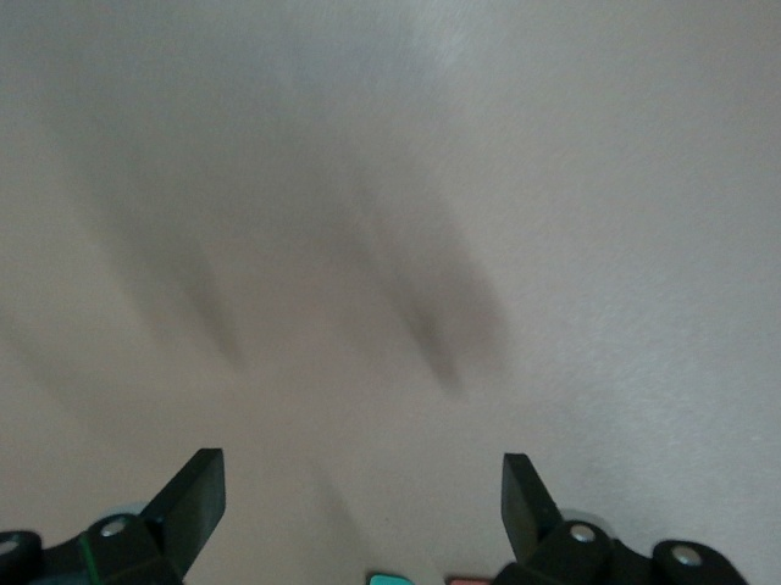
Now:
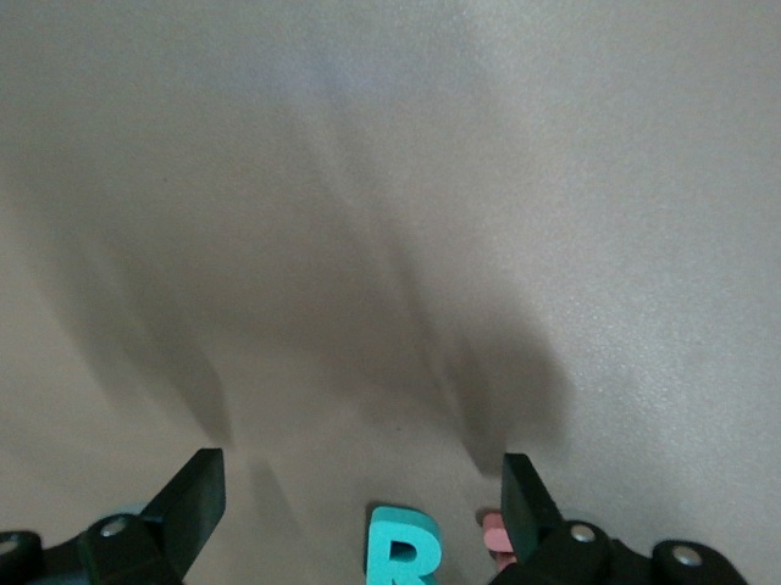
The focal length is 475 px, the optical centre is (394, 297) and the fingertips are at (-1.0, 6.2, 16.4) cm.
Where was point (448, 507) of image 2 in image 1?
[424, 576]
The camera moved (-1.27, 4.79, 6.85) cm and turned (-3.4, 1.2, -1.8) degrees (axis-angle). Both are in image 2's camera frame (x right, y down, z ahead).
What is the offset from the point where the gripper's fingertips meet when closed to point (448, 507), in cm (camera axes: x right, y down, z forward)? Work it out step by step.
In image 1: (424, 576)
Lens distortion: small
Without the rotation = (424, 576) rotated by (3.4, -1.2, 1.8) degrees = (405, 540)
Parallax in x = 405 - 448 = -43 px
Pixels from centre = 405 - 394 = 11 px
Depth = (focal length × move right - pixels from centre × move ahead) / parallax = (475 × (-1.27) - 11 × 6.85) / (-43) = (-603.25 - 75.35) / (-43) = -678.6 / (-43) = 15.8 cm
Right of the camera = (x - centre x) × depth / focal length = (448 - 394) × 15.8 / 475 = 1.8 cm
Down from the camera = (y - centre y) × depth / focal length = (507 - 297) × 15.8 / 475 = 7.0 cm
Offset = (right, down, depth) - fingertips = (1.8, 7.0, 15.8) - (-1.0, 6.2, 16.4) = (2.8, 0.8, -0.6) cm
Would closing now pinch that exact spot? maybe
